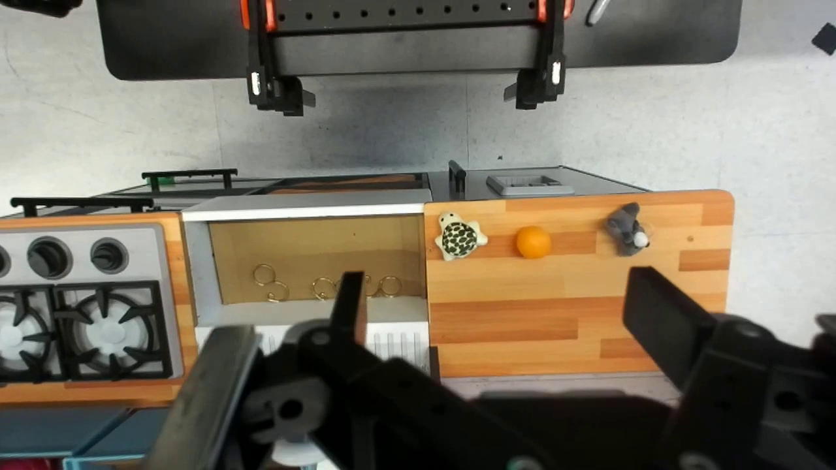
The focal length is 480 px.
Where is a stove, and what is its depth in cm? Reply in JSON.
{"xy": [110, 332], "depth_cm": 65.8}
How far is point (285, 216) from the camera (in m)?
0.666
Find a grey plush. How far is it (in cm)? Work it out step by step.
Pixel: (627, 229)
Edges: (617, 209), (639, 251)
Span in the image = sqrt((639 - 617)^2 + (251 - 209)^2) = 47 px
Physical span: about 5.9 cm
Distance from the camera = focal length * physical span / span in the image = 480 * 5.9 / 47 = 60.3 cm
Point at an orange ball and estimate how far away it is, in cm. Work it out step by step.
Pixel: (533, 242)
Edges: (514, 242), (550, 242)
Span in the image = 550 - 514 = 36 px
Physical span: about 4.5 cm
Distance from the camera = focal length * physical span / span in the image = 480 * 4.5 / 36 = 60.0 cm
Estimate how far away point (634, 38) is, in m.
0.473
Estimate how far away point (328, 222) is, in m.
0.729
